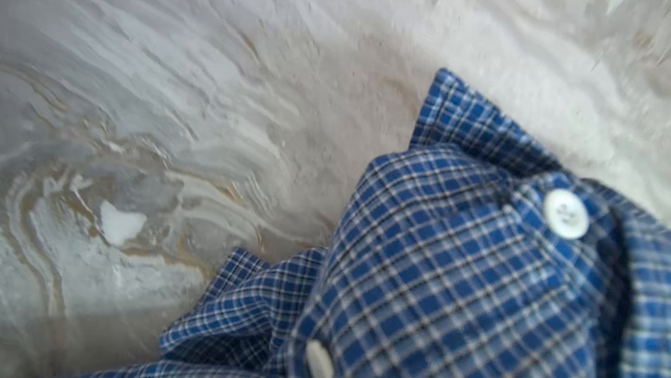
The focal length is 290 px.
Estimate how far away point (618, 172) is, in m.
0.203
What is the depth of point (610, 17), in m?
0.217
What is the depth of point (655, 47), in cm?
22.2
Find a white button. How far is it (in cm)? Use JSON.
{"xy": [566, 212], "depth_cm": 6.5}
